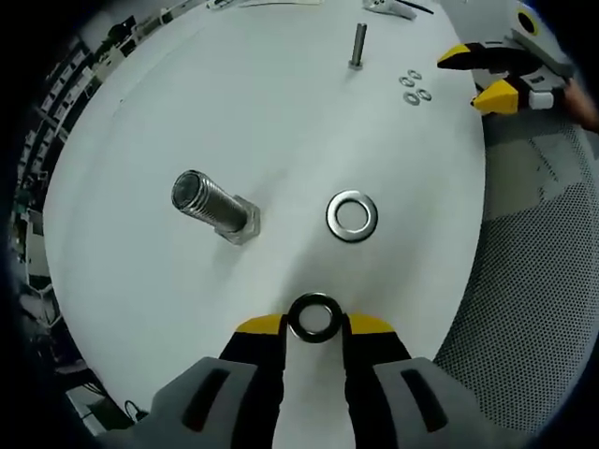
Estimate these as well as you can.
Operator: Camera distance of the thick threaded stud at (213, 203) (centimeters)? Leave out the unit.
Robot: 8.3
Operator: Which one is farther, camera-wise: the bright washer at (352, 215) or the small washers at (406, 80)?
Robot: small washers
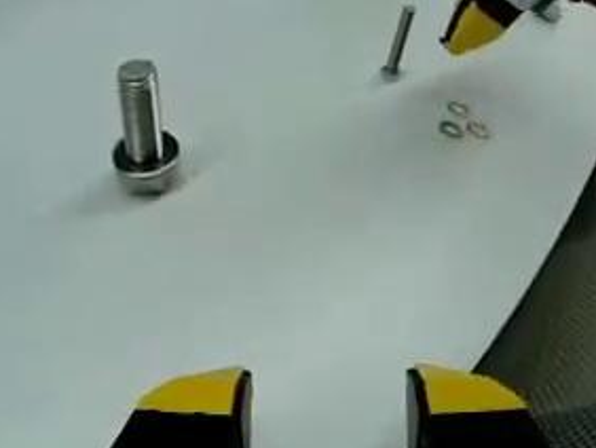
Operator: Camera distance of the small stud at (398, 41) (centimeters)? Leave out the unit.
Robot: 31.4
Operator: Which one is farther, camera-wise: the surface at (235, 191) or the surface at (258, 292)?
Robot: surface at (235, 191)
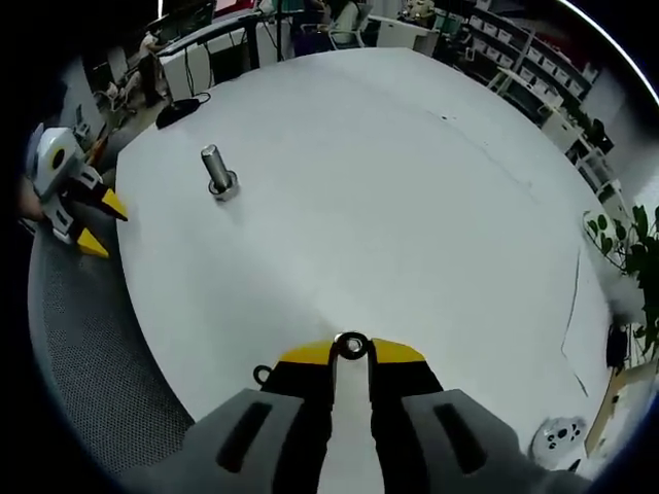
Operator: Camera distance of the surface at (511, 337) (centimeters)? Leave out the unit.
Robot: 17.9
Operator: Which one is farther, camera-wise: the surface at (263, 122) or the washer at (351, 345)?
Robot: surface at (263, 122)
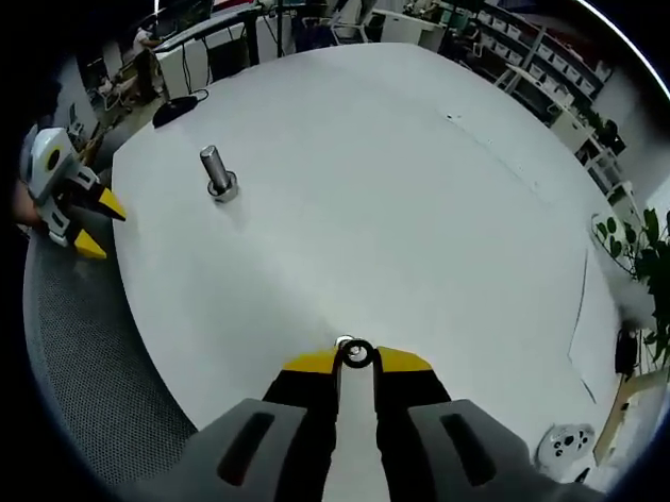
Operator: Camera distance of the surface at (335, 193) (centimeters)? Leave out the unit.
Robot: 24.4
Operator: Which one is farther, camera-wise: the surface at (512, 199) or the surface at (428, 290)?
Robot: surface at (512, 199)
